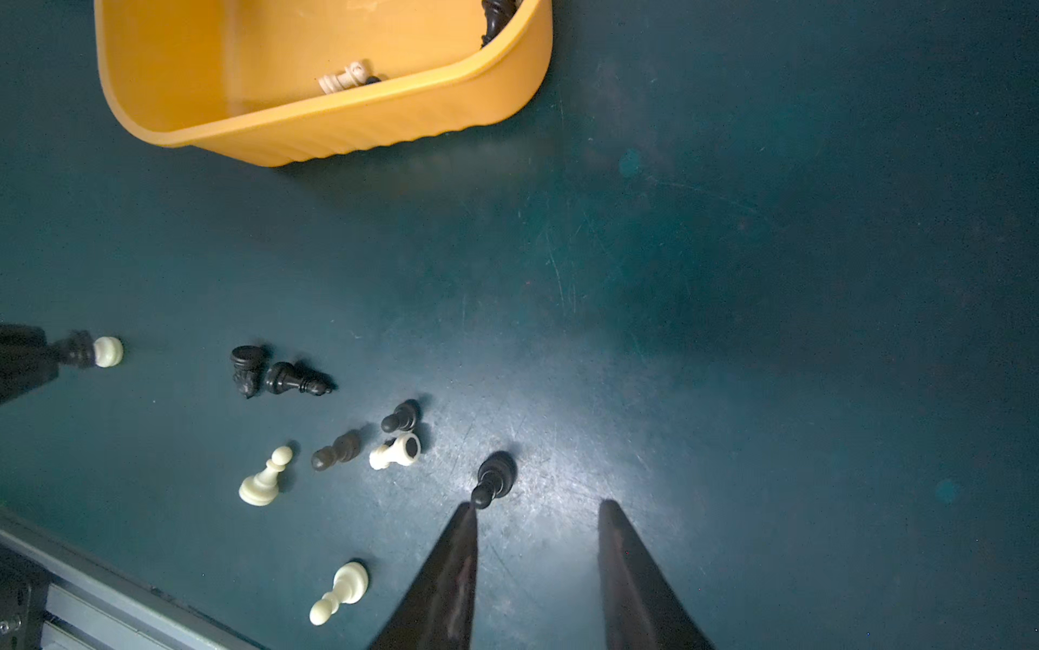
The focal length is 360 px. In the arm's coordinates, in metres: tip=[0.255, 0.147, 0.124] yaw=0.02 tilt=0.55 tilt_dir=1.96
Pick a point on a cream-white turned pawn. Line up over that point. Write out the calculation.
Cream-white turned pawn: at (402, 452)
Where the gripper would land: (572, 423)
Gap right in the picture ≈ -0.097 m
Gap up in the picture ≈ -0.017 m
Picture right, in the arm's axes = (cos(yaw), sin(yaw)) = (cos(0.02), sin(0.02)) = (1.000, 0.020)
Picture up, in the arm's axes = (-sin(yaw), cos(yaw)) = (-0.020, 1.000)
Move = gap right · picture right + gap up · picture up = -0.097 · (1.000, 0.020) + (-0.017) · (-0.020, 1.000) = (-0.097, -0.019) m
New position = tip + move = (0.255, 0.147) + (-0.097, -0.019) = (0.158, 0.128) m
Length of the move = √((-0.097)² + (-0.019)²) = 0.099 m
Already lined up (within 0.02 m)? 0.099 ≥ 0.02, so no
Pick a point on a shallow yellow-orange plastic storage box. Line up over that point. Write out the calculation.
Shallow yellow-orange plastic storage box: at (211, 69)
Where the gripper would land: (572, 423)
Gap right in the picture ≈ -0.231 m
Gap up in the picture ≈ 0.206 m
Picture right, in the arm's axes = (cos(yaw), sin(yaw)) = (cos(0.02), sin(0.02)) = (1.000, 0.020)
Picture up, in the arm's axes = (-sin(yaw), cos(yaw)) = (-0.020, 1.000)
Move = gap right · picture right + gap up · picture up = -0.231 · (1.000, 0.020) + 0.206 · (-0.020, 1.000) = (-0.235, 0.201) m
New position = tip + move = (0.255, 0.147) + (-0.235, 0.201) = (0.020, 0.348) m
Length of the move = √((-0.235)² + 0.201²) = 0.309 m
Already lined up (within 0.02 m)? 0.309 ≥ 0.02, so no
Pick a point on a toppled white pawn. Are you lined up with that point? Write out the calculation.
Toppled white pawn: at (257, 491)
Where the gripper would land: (572, 423)
Gap right in the picture ≈ -0.202 m
Gap up in the picture ≈ -0.049 m
Picture right, in the arm's axes = (cos(yaw), sin(yaw)) = (cos(0.02), sin(0.02)) = (1.000, 0.020)
Picture up, in the arm's axes = (-sin(yaw), cos(yaw)) = (-0.020, 1.000)
Move = gap right · picture right + gap up · picture up = -0.202 · (1.000, 0.020) + (-0.049) · (-0.020, 1.000) = (-0.201, -0.053) m
New position = tip + move = (0.255, 0.147) + (-0.201, -0.053) = (0.054, 0.094) m
Length of the move = √((-0.201)² + (-0.053)²) = 0.208 m
Lined up (within 0.02 m)? 0.208 ≥ 0.02, so no
